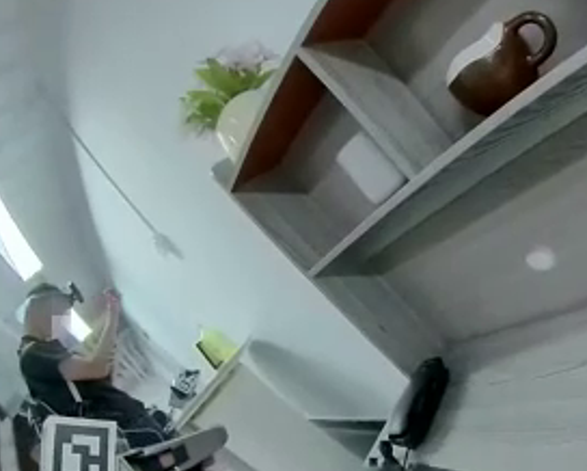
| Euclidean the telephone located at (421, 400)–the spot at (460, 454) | 13.2 centimeters. |
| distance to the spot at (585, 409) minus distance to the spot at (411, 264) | -36.1 centimeters. |
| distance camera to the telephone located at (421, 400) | 47.9 centimeters. |
